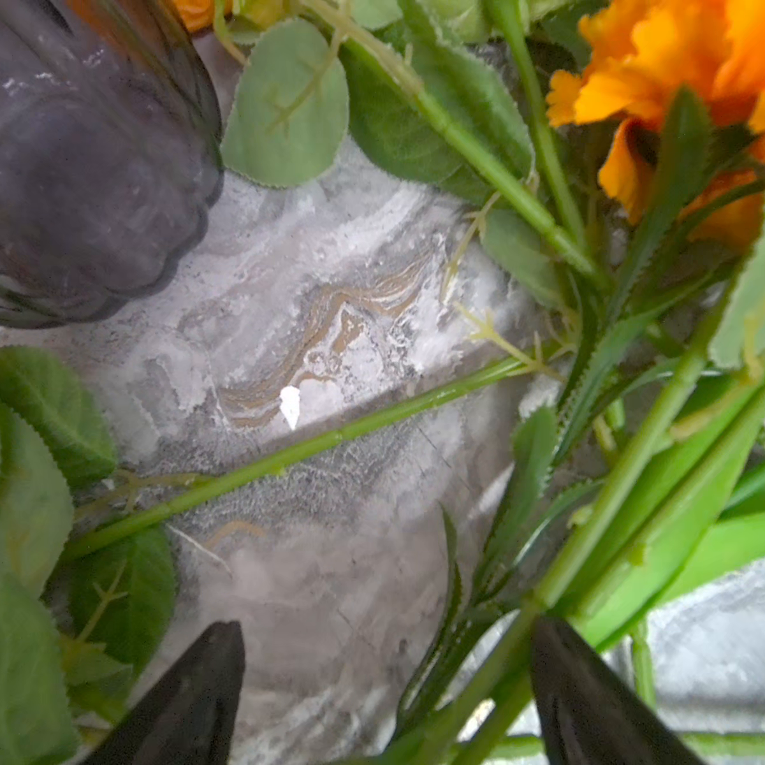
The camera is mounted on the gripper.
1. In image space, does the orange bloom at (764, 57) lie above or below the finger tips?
above
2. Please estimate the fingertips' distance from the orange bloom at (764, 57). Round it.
13 cm
